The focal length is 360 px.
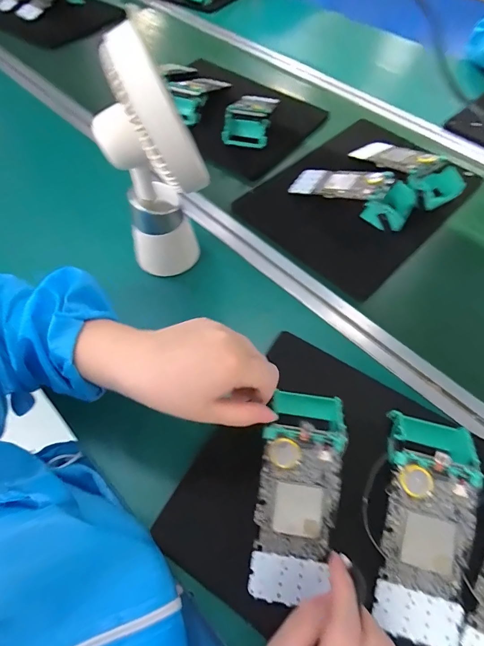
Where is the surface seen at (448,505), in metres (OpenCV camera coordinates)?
(0.174, 0.153, 0.301)

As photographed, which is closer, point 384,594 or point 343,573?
point 343,573

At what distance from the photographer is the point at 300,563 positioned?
30.1cm

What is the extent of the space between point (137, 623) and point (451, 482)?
267 millimetres

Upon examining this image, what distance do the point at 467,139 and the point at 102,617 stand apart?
2.773 feet

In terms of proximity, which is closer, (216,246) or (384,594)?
(384,594)

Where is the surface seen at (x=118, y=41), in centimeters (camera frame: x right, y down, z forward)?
(-10.3, -23.4, 29.8)

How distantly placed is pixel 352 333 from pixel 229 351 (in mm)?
240

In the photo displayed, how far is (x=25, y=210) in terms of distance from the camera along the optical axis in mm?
812

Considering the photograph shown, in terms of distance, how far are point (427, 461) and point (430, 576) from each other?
0.088 metres

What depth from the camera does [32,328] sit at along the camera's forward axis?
0.288m

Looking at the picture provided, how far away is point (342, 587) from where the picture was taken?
252mm

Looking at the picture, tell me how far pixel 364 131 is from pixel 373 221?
225mm

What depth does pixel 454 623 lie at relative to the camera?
281 mm

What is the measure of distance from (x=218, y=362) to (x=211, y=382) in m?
0.016

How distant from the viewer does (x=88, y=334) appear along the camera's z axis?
29.5 cm

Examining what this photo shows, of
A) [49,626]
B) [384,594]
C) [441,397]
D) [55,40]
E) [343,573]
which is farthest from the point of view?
[55,40]

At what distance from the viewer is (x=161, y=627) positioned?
0.249m

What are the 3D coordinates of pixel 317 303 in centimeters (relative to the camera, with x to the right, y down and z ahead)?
(9.8, -2.5, 46.7)

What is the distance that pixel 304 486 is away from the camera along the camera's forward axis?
0.311 meters

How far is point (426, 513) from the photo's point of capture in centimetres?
30.0

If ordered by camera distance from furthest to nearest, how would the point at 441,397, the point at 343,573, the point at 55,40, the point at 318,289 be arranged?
the point at 55,40
the point at 318,289
the point at 441,397
the point at 343,573
